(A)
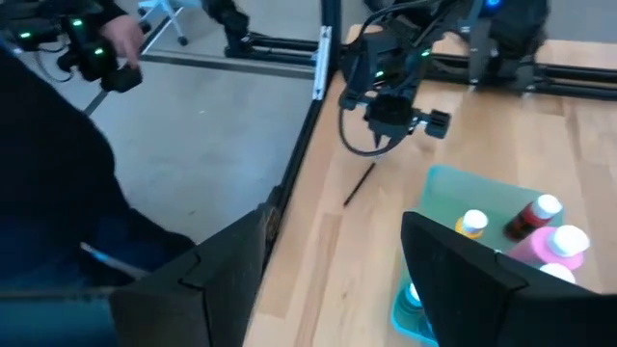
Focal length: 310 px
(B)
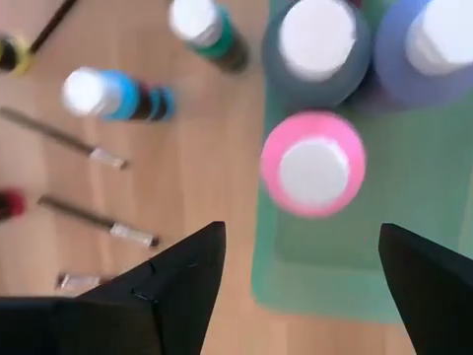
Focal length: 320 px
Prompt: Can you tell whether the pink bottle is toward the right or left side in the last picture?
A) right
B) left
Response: A

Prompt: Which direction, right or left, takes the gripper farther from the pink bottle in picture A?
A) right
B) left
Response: B

